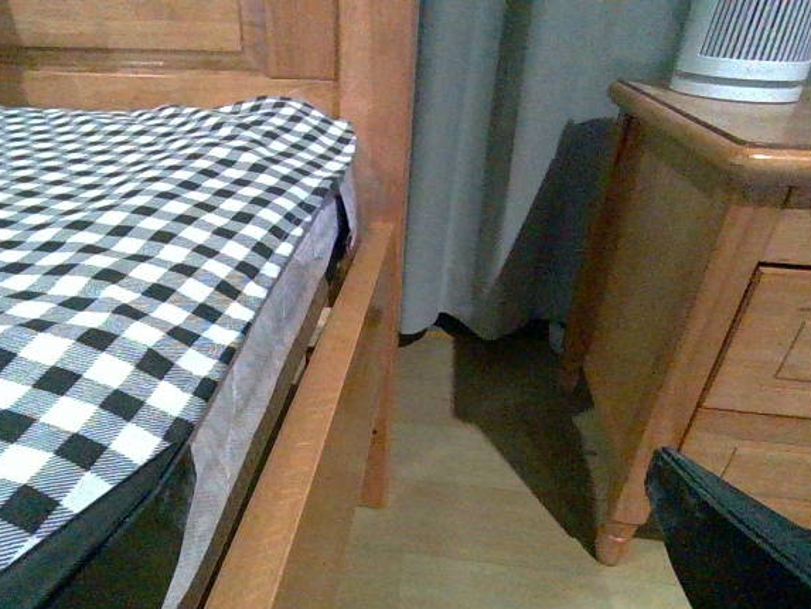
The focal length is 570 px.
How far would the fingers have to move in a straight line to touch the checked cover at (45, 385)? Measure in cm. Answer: 9.5 cm
